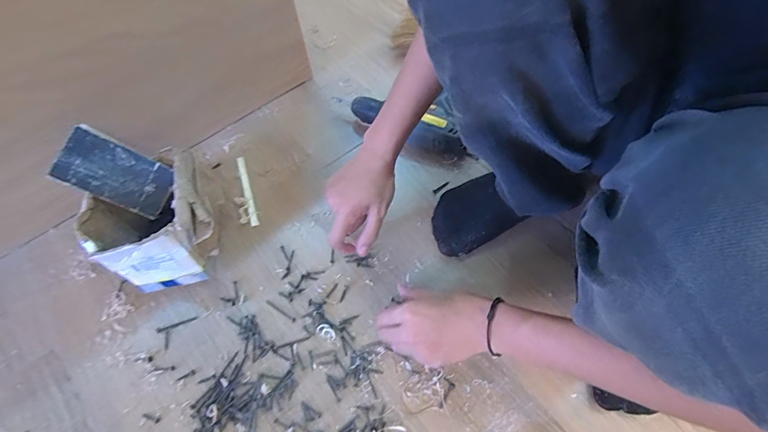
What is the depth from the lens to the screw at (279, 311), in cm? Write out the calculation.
Opposite edges: (266, 300), (295, 321)
True size parallel to the image plane ≈ 4.6 cm
Size in pixels = √((295 - 266)² + (321 - 300)²) = 36 px
Focal length ≈ 380 px
Depth = focal length × true size / size in pixels = 380 × 4.6 / 36 = 48.6 cm
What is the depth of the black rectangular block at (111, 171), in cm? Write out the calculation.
Opposite edges: (62, 148), (168, 200)
True size parallel to the image plane ≈ 14.1 cm
Size in pixels = √((168 - 62)² + (200 - 148)²) = 118 px
Depth = focal length × true size / size in pixels = 380 × 14.1 / 118 = 45.4 cm
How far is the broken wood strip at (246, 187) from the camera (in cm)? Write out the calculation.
Opposite edges: (240, 156), (255, 226)
True size parallel to the image plane ≈ 10.7 cm
Size in pixels = √((255 - 240)² + (226 - 156)²) = 72 px
Depth = focal length × true size / size in pixels = 380 × 10.7 / 72 = 56.5 cm
